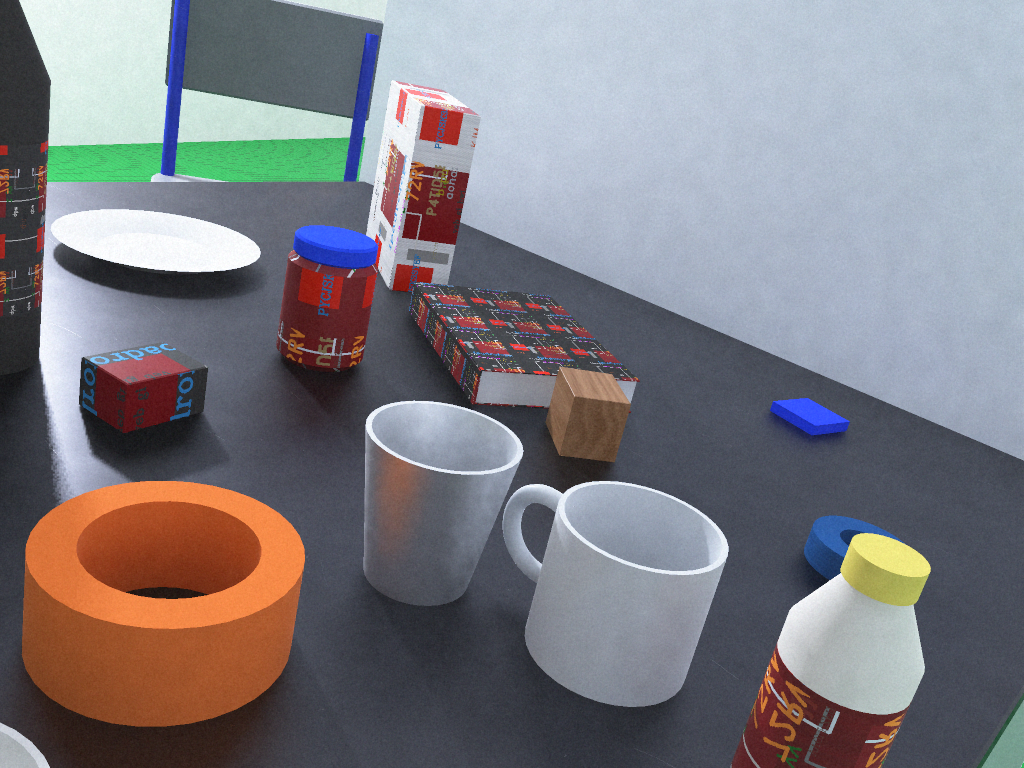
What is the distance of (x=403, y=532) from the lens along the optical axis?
0.490m

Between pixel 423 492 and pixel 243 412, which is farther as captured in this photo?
pixel 243 412

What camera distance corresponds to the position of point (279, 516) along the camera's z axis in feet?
1.546

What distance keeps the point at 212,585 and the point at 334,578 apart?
6.4 centimetres

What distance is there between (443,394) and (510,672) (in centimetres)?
32.7

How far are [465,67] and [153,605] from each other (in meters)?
1.016

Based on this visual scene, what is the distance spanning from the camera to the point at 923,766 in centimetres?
47.9

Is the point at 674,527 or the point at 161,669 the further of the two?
the point at 674,527

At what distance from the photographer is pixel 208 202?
1143 millimetres

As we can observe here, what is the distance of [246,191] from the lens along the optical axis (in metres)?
1.227

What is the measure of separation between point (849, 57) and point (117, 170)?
3.477m

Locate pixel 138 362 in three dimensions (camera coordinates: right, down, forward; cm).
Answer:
(-23.6, -1.4, 62.8)

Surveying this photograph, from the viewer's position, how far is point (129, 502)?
0.455 meters

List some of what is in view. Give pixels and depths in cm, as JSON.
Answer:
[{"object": "block", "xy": [587, 414], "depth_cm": 70.5}, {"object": "tile", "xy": [809, 416], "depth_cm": 87.9}]

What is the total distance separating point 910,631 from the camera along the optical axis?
37.7 cm

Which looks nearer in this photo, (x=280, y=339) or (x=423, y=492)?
(x=423, y=492)

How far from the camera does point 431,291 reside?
912 mm

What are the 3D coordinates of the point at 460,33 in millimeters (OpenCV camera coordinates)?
(-66, -449, 1272)
